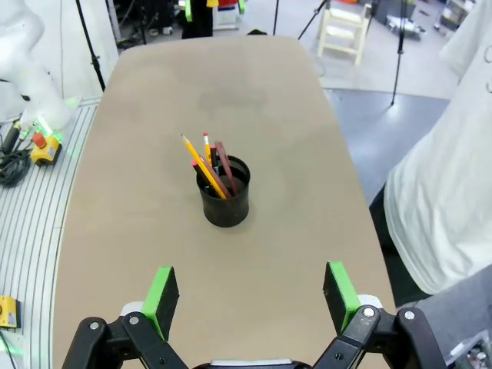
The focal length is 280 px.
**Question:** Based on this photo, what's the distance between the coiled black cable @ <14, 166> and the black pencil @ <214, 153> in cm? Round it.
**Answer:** Approximately 79 cm.

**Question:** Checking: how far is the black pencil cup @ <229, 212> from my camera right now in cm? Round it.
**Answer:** 44 cm from the camera.

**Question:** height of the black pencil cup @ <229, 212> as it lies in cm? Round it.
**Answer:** Its top is 10 cm up.

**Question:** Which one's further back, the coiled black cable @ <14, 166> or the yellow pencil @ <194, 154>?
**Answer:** The coiled black cable, I'd say.

